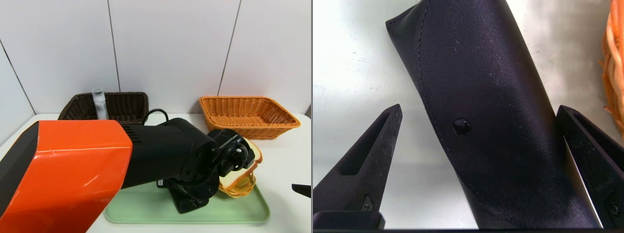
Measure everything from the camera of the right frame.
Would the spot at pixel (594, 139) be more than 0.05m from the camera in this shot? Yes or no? yes
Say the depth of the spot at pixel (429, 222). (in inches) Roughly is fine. Estimated at 6in.
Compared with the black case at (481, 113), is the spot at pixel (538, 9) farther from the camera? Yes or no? yes
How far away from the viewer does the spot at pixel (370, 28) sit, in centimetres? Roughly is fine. About 14cm from the camera.
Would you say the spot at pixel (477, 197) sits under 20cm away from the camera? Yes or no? yes
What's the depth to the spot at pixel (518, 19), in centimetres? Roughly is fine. 14cm from the camera.
